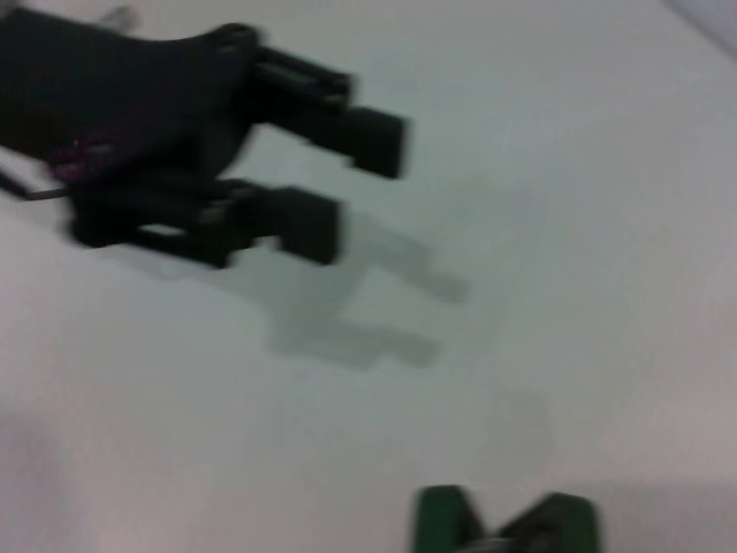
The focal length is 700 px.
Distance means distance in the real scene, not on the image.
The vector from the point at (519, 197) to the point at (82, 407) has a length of 259 millimeters.
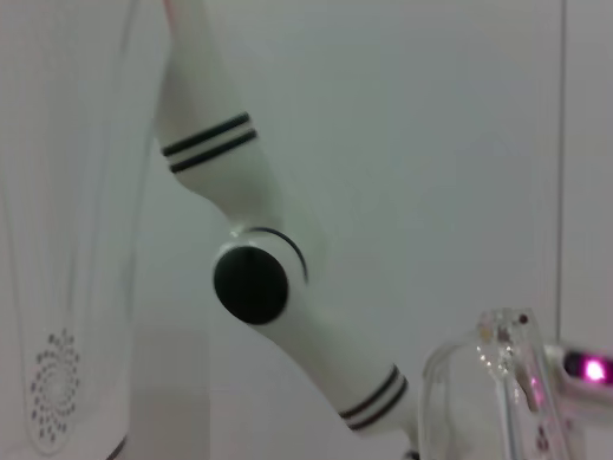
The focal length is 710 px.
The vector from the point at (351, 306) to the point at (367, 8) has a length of 344 millimeters.
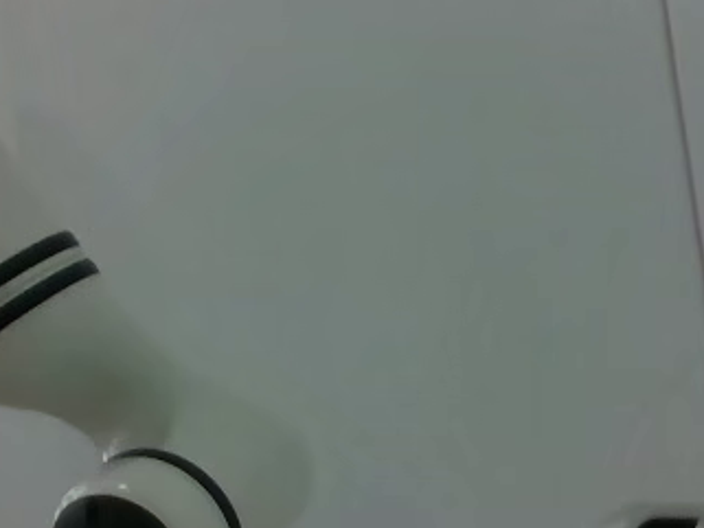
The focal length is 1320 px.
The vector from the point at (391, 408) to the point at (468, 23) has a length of 237 millimeters.
